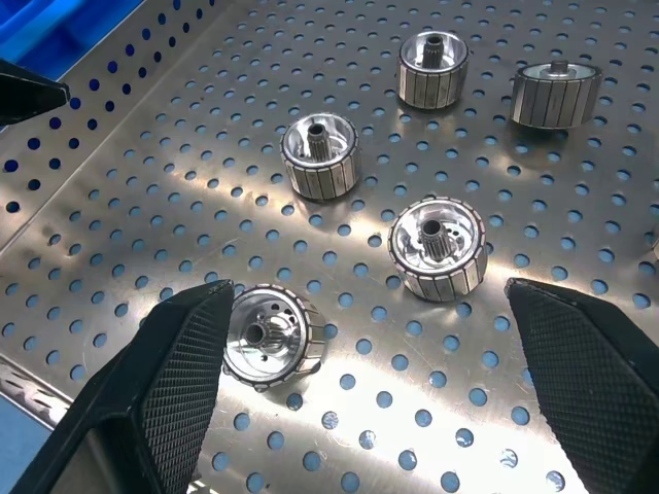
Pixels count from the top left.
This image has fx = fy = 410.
### Kindly provide the distance between pixel [455, 168] and pixel [496, 352].
[a] 52mm
[b] 203mm
[c] 103mm
[d] 400mm
c

### What's the distance to pixel [595, 255] from the camera position?
[a] 187mm
[b] 380mm
a

### Seen from the camera, which is farther off, pixel [455, 168] or pixel [496, 352]?
[a] pixel [496, 352]
[b] pixel [455, 168]
b

### Looking at this photo, what's the depth of pixel [623, 195]?
[a] 657mm
[b] 200mm
[c] 363mm
b

